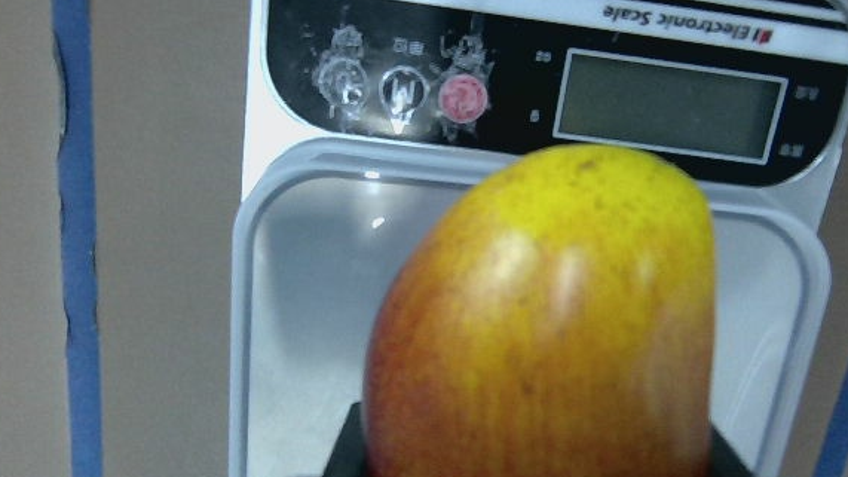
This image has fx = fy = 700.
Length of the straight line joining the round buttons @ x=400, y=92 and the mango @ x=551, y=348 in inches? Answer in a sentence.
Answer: They're about 3.4 in apart.
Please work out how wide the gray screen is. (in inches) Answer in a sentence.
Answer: It's about 0.8 in across.
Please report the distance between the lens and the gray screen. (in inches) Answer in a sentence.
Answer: Its depth is about 6.9 in.
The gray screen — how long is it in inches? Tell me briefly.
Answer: Around 2.2 in, longest side.
